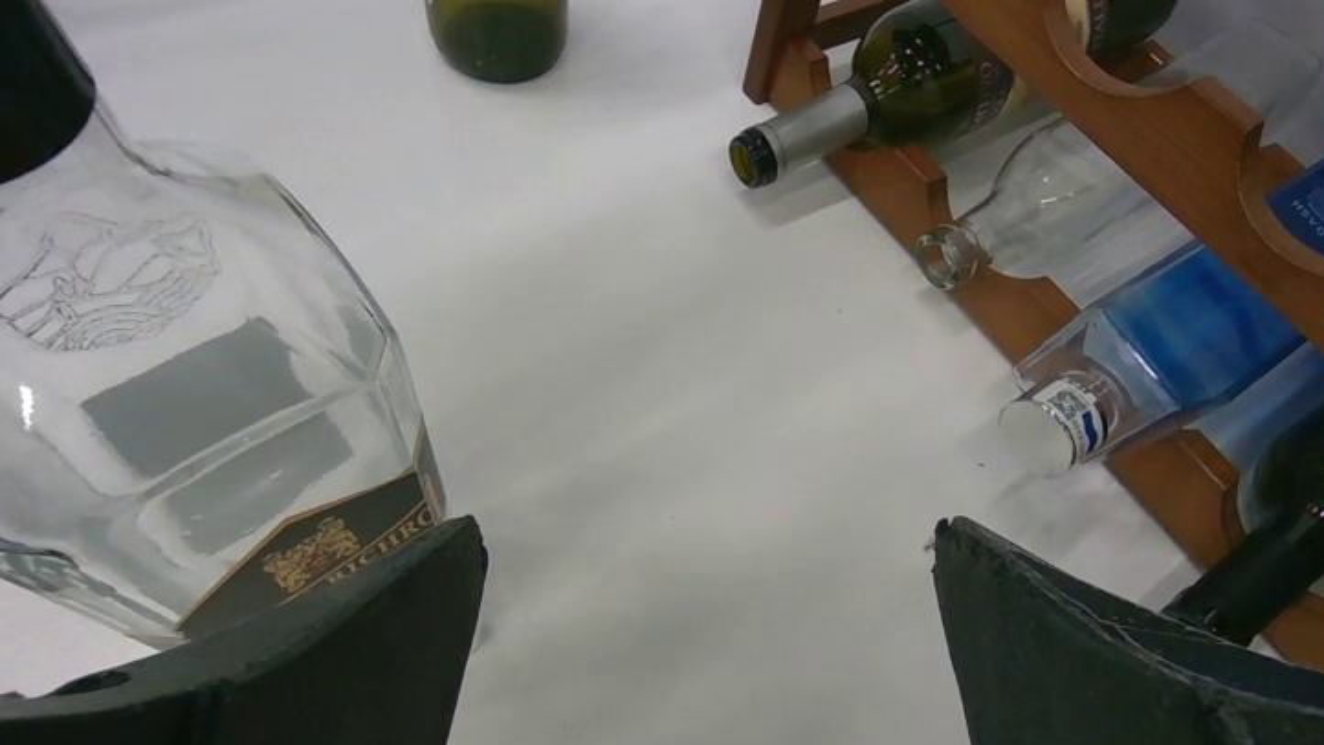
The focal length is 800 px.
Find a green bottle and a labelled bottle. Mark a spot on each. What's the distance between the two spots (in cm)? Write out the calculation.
Green bottle: at (477, 46), depth: about 40.4 cm
Labelled bottle: at (1185, 334), depth: about 29.7 cm
Gap across the image: about 34.0 cm
Depth gap = 40.4 - 29.7 = 10.7 cm
Total distance = sqrt(gap across the image^2 + depth gap^2) = sqrt(34.0^2 + 10.7^2) = 35.6 cm
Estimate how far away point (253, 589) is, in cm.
14.2
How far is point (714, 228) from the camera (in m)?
0.40
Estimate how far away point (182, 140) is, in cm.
37.5
